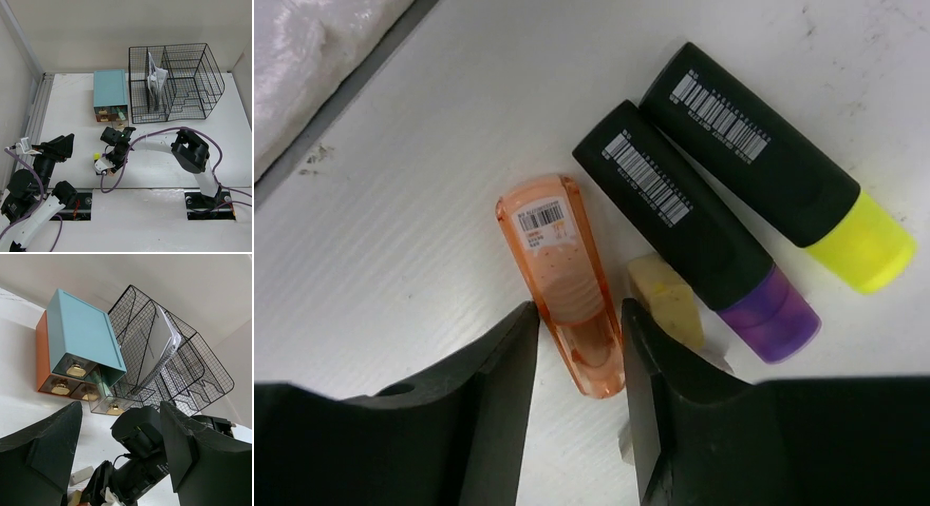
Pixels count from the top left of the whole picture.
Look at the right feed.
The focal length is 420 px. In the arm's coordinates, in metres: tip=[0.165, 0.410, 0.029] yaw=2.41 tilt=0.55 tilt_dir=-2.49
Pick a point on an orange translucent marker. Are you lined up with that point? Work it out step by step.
Orange translucent marker: pixel (560, 264)
Spot straight below the gripper: (579, 309)
Gap right in the picture: about -0.006 m
Gap up in the picture: about 0.022 m
Picture right, in the arm's axes = (cos(yaw), sin(yaw)) = (cos(2.41), sin(2.41)) = (-0.744, 0.668)
Picture up, in the arm's axes = (-sin(yaw), cos(yaw)) = (-0.668, -0.744)
Move = gap right * picture right + gap up * picture up = -0.006 * (-0.744, 0.668) + 0.022 * (-0.668, -0.744) = (-0.010, -0.020) m
Goal = tip + move = (0.165, 0.410) + (-0.010, -0.020) = (0.155, 0.390) m
Length of the move = sqrt((-0.010)^2 + (-0.020)^2) = 0.022 m
Lined up (within 0.02 m)? 0.022 >= 0.02, so no
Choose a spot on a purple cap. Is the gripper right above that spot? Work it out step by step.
Purple cap: pixel (770, 315)
Spot straight below the gripper: (579, 309)
Gap right in the picture: about 0.065 m
Gap up in the picture: about -0.001 m
Picture right, in the arm's axes = (cos(yaw), sin(yaw)) = (cos(2.41), sin(2.41)) = (-0.744, 0.668)
Picture up, in the arm's axes = (-sin(yaw), cos(yaw)) = (-0.668, -0.744)
Move = gap right * picture right + gap up * picture up = 0.065 * (-0.744, 0.668) + (-0.001) * (-0.668, -0.744) = (-0.048, 0.044) m
Goal = tip + move = (0.165, 0.410) + (-0.048, 0.044) = (0.117, 0.454) m
Length of the move = sqrt((-0.048)^2 + 0.044^2) = 0.065 m
Lined up (within 0.02 m)? 0.065 >= 0.02, so no
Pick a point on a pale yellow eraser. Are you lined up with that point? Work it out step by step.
Pale yellow eraser: pixel (665, 301)
Spot straight below the gripper: (579, 309)
Gap right in the picture: about 0.023 m
Gap up in the picture: about 0.015 m
Picture right, in the arm's axes = (cos(yaw), sin(yaw)) = (cos(2.41), sin(2.41)) = (-0.744, 0.668)
Picture up, in the arm's axes = (-sin(yaw), cos(yaw)) = (-0.668, -0.744)
Move = gap right * picture right + gap up * picture up = 0.023 * (-0.744, 0.668) + 0.015 * (-0.668, -0.744) = (-0.027, 0.004) m
Goal = tip + move = (0.165, 0.410) + (-0.027, 0.004) = (0.138, 0.414) m
Length of the move = sqrt((-0.027)^2 + 0.004^2) = 0.027 m
Lined up (within 0.02 m)? 0.027 >= 0.02, so no
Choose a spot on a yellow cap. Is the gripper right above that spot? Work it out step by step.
Yellow cap: pixel (863, 243)
Spot straight below the gripper: (579, 309)
Gap right in the picture: about 0.093 m
Gap up in the picture: about 0.025 m
Picture right, in the arm's axes = (cos(yaw), sin(yaw)) = (cos(2.41), sin(2.41)) = (-0.744, 0.668)
Picture up, in the arm's axes = (-sin(yaw), cos(yaw)) = (-0.668, -0.744)
Move = gap right * picture right + gap up * picture up = 0.093 * (-0.744, 0.668) + 0.025 * (-0.668, -0.744) = (-0.086, 0.044) m
Goal = tip + move = (0.165, 0.410) + (-0.086, 0.044) = (0.079, 0.454) m
Length of the move = sqrt((-0.086)^2 + 0.044^2) = 0.097 m
Lined up (within 0.02 m)? 0.097 >= 0.02, so no
